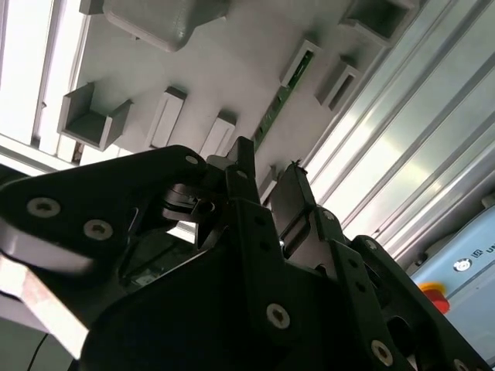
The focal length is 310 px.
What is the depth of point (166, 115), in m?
0.258
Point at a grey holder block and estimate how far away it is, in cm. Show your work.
Pixel: (93, 129)
Edge pixels: (63, 102), (123, 129)
Size in pixels = √((123 − 63)² + (129 − 102)²) = 66 px
Real size ≈ 4.9 cm
Depth = focal length × real size ÷ size in pixels = 310 × 4.9 ÷ 66 = 23.0 cm
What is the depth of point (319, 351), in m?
0.067
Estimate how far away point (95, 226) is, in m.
0.068
